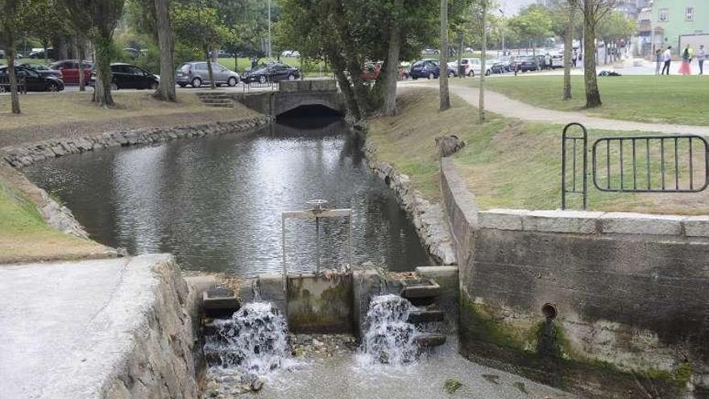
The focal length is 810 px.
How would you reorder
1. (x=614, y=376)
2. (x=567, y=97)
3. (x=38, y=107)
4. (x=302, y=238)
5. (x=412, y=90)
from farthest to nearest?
(x=412, y=90) → (x=38, y=107) → (x=567, y=97) → (x=302, y=238) → (x=614, y=376)

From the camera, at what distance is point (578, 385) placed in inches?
421

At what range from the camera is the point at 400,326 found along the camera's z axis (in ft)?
40.3

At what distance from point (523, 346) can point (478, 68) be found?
55.6 metres

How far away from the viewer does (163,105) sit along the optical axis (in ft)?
137

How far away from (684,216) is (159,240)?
10.8 meters

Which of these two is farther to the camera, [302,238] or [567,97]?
[567,97]

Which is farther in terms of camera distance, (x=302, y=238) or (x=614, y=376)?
(x=302, y=238)

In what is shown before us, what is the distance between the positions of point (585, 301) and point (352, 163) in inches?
770

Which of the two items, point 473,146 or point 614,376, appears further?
point 473,146

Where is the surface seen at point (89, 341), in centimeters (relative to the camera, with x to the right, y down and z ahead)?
(-240, 129, 731)

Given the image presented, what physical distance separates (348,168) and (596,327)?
18177mm

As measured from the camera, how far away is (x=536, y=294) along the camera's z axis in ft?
36.5

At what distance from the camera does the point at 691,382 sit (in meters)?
9.89

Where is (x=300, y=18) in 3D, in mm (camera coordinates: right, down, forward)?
(-2611, -8666, 38656)

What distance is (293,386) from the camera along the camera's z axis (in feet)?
35.1

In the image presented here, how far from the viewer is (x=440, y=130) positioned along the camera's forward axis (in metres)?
26.9

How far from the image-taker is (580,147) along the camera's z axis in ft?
55.7

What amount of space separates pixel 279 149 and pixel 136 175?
8564 mm

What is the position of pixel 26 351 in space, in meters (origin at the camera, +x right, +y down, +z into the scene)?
(-2.91, 1.34, 7.13)

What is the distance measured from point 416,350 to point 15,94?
2593 centimetres

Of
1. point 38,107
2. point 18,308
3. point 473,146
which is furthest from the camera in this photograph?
point 38,107

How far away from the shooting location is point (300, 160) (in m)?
30.5
